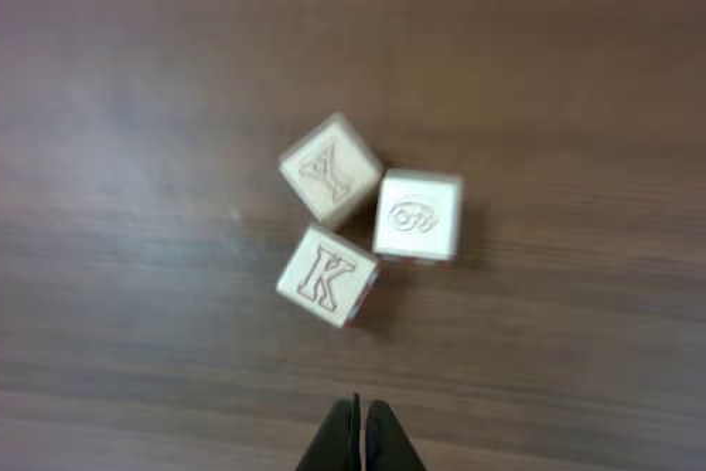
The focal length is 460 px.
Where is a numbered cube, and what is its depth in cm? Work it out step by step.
Location: (330, 164)
Edge pixels: (301, 197), (365, 146)
Apparent size = √((365 − 301)² + (197 − 146)²) = 82 px
True size ≈ 3.3 cm
Distance = focal length × true size / apparent size = 460 × 3.3 / 82 = 18.5 cm
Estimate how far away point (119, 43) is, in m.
0.235
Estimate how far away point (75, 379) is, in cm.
21.6
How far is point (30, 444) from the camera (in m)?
0.214
